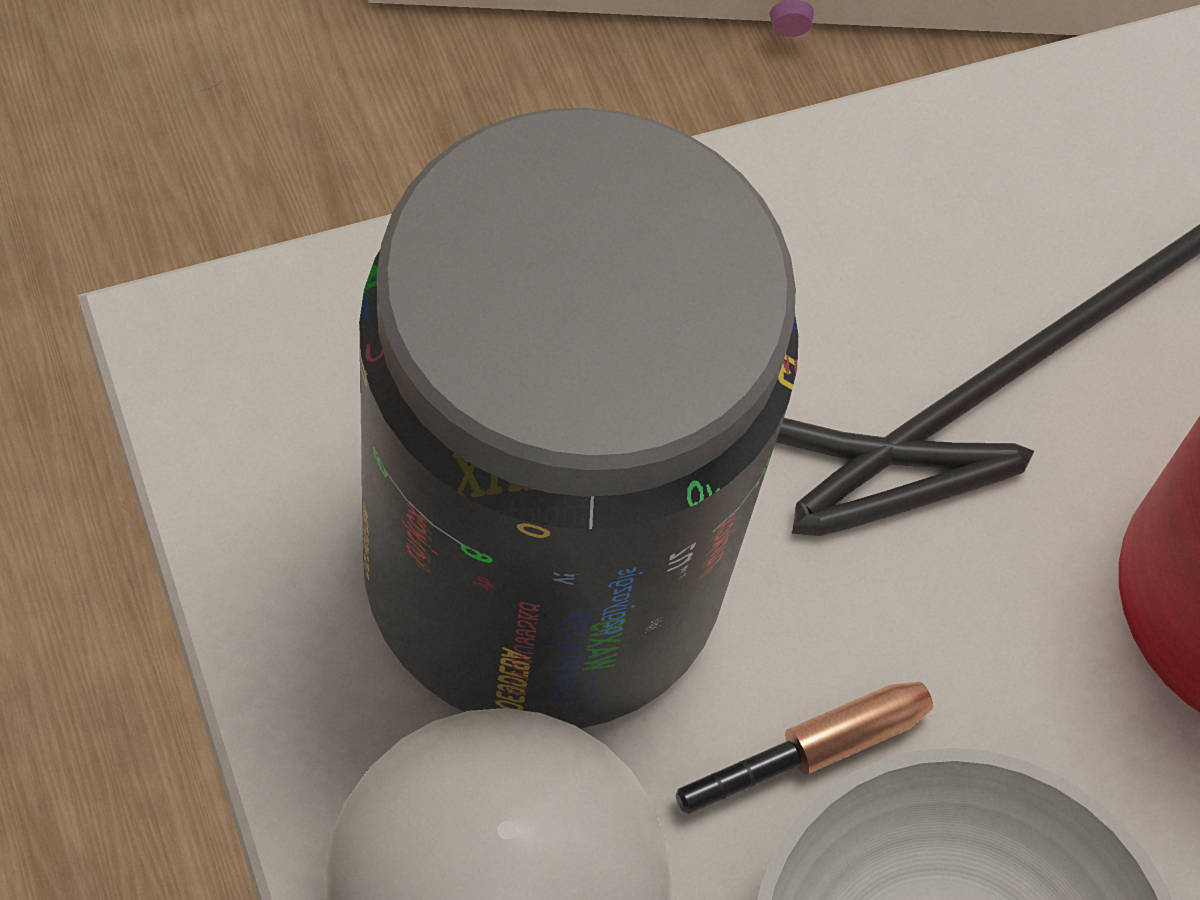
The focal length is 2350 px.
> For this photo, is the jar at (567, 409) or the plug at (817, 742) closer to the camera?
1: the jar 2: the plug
1
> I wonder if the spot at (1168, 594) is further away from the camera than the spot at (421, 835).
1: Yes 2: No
1
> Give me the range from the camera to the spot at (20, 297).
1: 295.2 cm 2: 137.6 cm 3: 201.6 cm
2
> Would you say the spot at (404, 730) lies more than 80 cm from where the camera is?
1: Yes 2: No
2
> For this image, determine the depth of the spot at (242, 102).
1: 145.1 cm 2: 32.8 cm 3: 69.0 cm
1
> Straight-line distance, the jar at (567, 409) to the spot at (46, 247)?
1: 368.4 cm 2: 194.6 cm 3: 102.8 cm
3
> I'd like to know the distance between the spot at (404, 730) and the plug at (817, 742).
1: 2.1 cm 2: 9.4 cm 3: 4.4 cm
2
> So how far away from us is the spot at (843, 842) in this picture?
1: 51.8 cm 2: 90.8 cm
1
